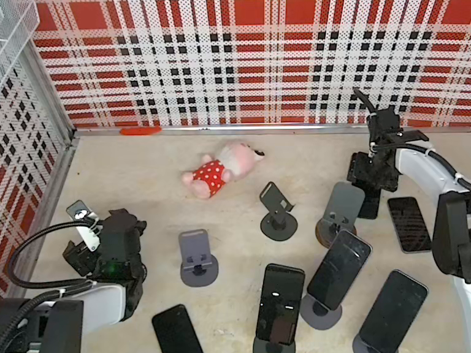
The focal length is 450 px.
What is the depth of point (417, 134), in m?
0.852
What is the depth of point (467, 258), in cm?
65.6
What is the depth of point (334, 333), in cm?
87.4
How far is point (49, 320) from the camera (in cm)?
47.7
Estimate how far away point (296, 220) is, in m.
1.049
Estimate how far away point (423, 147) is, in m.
0.804
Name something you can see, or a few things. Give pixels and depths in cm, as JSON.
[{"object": "pink plush toy red dress", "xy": [210, 176], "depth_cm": 105.0}]
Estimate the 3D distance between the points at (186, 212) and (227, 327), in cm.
31.1
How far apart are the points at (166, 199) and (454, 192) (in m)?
0.661
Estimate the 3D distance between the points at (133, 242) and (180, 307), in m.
0.235
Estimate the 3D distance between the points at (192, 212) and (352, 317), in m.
0.431
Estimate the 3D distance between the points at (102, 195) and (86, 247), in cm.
30.1
